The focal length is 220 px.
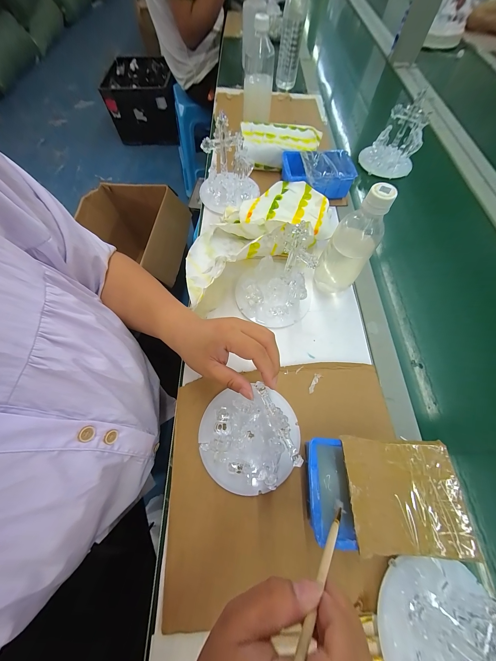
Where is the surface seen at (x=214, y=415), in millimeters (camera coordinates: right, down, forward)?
(-44, 113, 298)

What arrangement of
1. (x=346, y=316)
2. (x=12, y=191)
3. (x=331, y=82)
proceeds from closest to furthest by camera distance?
(x=12, y=191), (x=346, y=316), (x=331, y=82)

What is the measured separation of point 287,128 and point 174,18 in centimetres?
104.5

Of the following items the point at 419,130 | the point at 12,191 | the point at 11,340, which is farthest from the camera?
the point at 419,130

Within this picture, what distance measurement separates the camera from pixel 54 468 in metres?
0.174

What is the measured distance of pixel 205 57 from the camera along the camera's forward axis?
1.086 metres

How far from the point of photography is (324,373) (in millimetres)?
337

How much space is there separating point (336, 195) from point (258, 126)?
0.249 m

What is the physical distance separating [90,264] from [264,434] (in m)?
0.300

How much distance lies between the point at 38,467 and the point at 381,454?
12.43 inches

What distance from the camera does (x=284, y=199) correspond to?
1.426ft

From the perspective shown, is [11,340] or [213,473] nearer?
[11,340]

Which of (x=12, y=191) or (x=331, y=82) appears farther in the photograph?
(x=331, y=82)

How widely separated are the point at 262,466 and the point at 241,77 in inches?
46.28

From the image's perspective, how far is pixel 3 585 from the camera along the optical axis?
0.147m

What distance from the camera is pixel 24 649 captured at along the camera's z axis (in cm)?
21.9

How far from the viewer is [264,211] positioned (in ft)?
1.377

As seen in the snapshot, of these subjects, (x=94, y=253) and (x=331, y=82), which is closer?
(x=94, y=253)

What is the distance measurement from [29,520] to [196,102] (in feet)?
5.762

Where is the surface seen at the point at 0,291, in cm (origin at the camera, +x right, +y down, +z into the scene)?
(-18.3, -2.9, 16.5)

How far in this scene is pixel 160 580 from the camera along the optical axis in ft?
0.794

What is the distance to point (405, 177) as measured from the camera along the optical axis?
0.568 metres

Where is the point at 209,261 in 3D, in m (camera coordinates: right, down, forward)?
(-0.071, -0.126, 0.411)
